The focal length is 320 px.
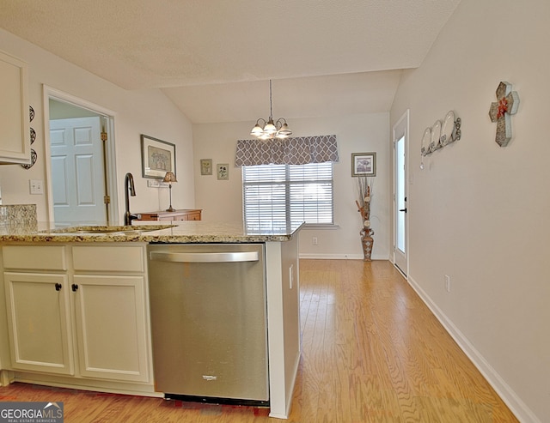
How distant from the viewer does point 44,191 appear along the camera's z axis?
2.70m

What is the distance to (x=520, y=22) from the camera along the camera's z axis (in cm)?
151

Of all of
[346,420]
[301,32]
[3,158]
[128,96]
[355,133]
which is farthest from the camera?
[355,133]

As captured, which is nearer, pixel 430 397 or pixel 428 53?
pixel 430 397

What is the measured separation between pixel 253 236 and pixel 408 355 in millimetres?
1461

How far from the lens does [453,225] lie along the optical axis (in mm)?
2398

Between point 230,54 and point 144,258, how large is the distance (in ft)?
7.11

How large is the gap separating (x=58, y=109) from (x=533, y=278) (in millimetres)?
4562

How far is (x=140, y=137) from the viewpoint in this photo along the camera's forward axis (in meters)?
4.02

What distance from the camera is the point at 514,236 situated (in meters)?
1.57

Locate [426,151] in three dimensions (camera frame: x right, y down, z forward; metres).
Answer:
(1.43, -0.57, 2.98)

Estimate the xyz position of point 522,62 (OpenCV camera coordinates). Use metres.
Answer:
(1.17, -0.70, 1.49)

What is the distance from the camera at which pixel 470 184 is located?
6.87 feet

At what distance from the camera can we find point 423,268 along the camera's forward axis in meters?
3.22

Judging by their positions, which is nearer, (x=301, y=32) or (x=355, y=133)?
(x=301, y=32)

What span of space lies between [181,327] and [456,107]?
236cm

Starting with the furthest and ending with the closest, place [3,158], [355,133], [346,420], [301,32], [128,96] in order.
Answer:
[355,133]
[128,96]
[301,32]
[3,158]
[346,420]

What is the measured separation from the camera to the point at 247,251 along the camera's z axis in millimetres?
1464

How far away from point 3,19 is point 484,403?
12.8ft

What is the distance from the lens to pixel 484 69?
6.25 feet

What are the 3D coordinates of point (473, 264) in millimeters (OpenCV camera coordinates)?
(1297, 349, 2070)

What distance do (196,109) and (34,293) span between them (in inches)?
159

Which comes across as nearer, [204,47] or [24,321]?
[24,321]
